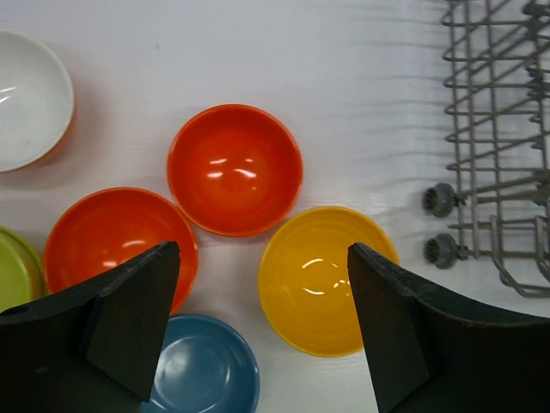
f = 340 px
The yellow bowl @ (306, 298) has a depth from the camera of 11.9 inches.
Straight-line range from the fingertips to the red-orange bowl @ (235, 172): 6.6 inches.
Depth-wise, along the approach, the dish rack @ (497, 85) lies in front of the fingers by 9.6 inches.
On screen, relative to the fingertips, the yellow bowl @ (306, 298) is lower.
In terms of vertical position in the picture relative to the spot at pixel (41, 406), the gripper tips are further up.
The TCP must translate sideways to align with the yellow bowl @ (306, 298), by 1.3 inches right.
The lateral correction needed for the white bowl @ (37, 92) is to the left.
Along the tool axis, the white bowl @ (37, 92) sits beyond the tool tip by 7.5 inches.
